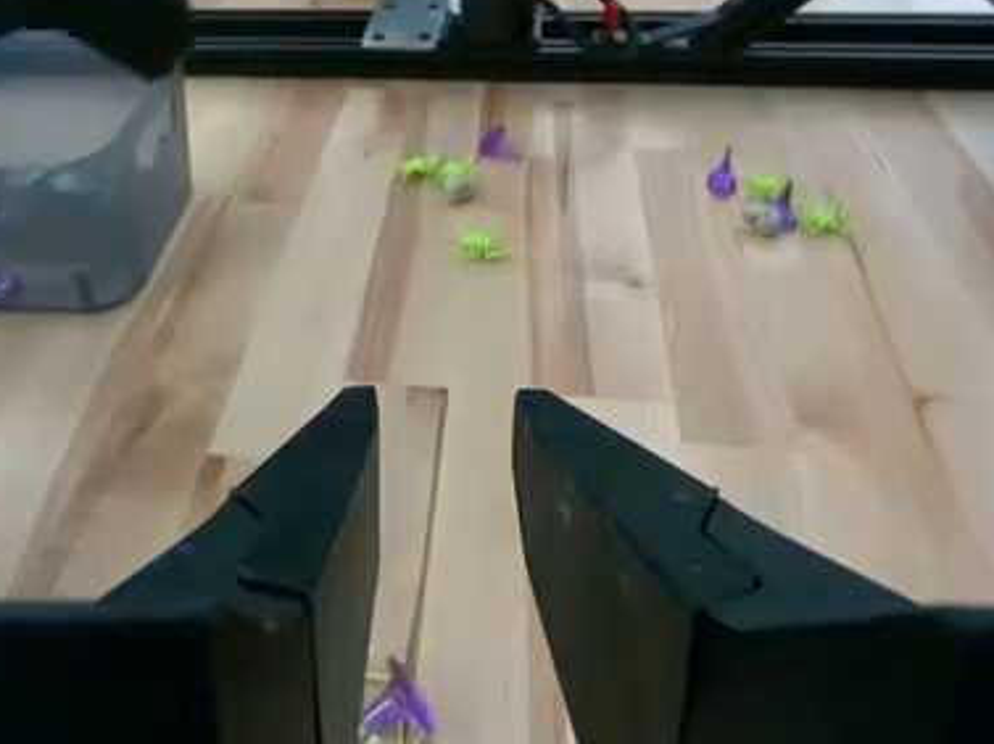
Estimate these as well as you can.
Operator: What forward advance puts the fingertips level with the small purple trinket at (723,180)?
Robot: 33.4 centimetres ahead.
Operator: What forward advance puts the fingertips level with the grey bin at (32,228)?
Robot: 24.8 centimetres ahead.
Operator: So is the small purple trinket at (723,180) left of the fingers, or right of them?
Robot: Right, that's it.
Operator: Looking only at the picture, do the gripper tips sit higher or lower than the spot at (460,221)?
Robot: The gripper tips are lower in the picture.
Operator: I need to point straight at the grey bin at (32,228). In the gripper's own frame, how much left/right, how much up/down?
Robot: Aligning the claw with the grey bin at (32,228) in gripper coordinates takes 15.4 centimetres to the left and 4.8 centimetres down.
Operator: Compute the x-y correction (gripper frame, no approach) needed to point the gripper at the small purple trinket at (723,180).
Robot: It's 17.0 centimetres to the right and 4.8 centimetres down in the gripper's frame.
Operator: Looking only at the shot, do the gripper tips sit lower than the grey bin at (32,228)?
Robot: Yes.
